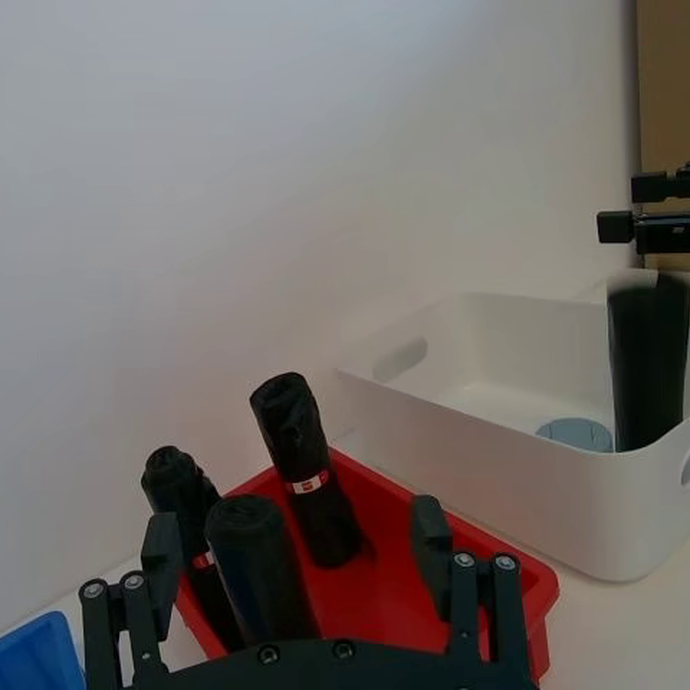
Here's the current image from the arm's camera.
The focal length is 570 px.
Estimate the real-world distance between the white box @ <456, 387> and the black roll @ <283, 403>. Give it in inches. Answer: 12.3 in.
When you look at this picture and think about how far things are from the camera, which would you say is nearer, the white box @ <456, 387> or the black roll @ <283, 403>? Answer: The black roll.
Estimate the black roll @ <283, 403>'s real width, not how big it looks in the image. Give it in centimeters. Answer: 3.7 cm.
